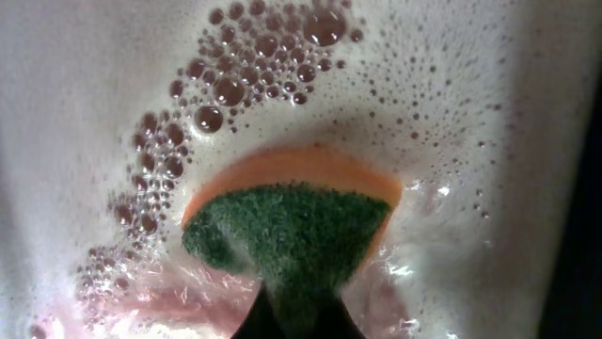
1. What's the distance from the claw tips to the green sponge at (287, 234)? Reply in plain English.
approx 2.2cm
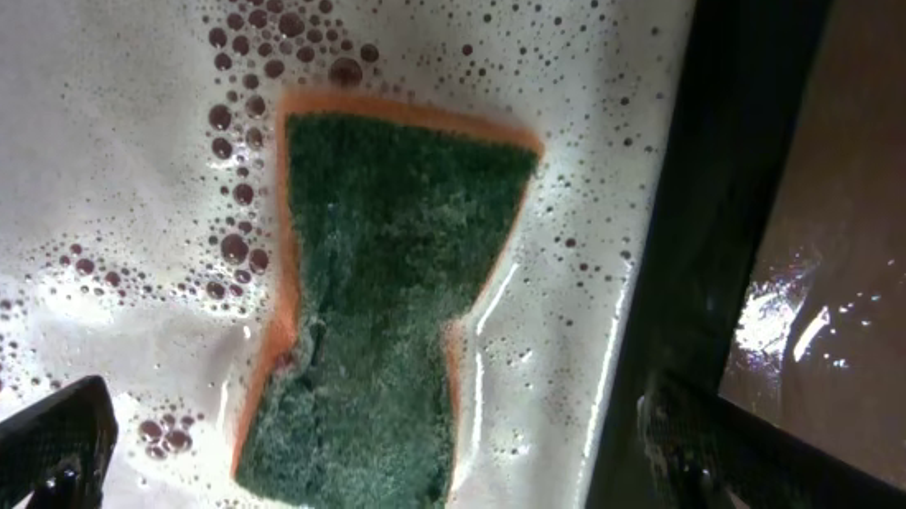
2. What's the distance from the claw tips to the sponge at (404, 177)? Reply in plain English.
approx 4.5cm
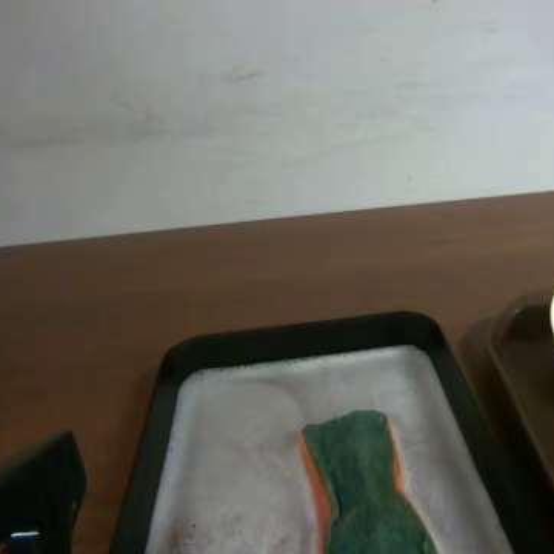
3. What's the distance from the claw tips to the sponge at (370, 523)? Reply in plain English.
approx 17.8cm
